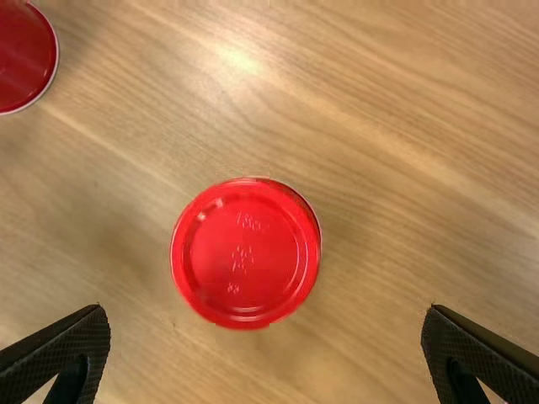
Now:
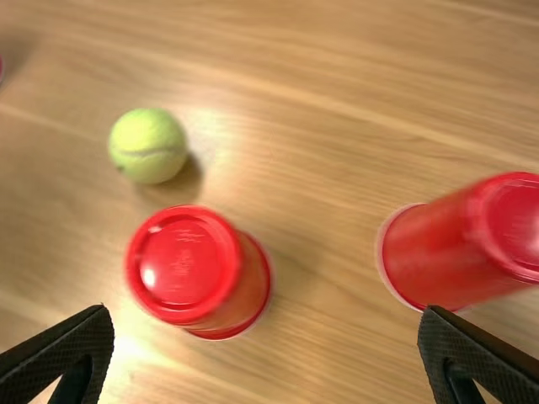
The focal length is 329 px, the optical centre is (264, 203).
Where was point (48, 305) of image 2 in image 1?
[112, 392]
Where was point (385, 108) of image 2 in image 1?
out of view
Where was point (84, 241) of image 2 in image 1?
[156, 324]
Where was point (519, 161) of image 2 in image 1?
out of view
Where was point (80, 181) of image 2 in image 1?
[154, 244]
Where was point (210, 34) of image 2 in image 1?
[348, 51]
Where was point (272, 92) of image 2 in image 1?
[420, 166]
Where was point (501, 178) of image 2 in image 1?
out of view
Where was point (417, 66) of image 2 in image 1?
out of view
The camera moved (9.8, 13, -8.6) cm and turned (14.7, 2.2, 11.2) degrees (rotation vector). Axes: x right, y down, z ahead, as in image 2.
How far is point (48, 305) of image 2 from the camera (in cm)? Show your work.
Match in image 1: (112, 392)
Lens distortion: small
Corrected for the turn = (112, 392) rotated by (-14.7, -2.2, -11.2) degrees = (118, 570)
Disparity in y = 570 - 305 = 265 px
Pixels from centre = 570 - 203 = 367 px
Depth = (focal length × move down - pixels from centre × move ahead) / disparity = (329 × 13 - 367 × (-8.6)) / 265 = (4277 - (-3156.2)) / 265 = 7433.2 / 265 = 28.0 cm
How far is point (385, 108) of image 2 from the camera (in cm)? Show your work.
Match in image 1: out of view, so can't triangulate
Estimated depth ≈ 32.8 cm
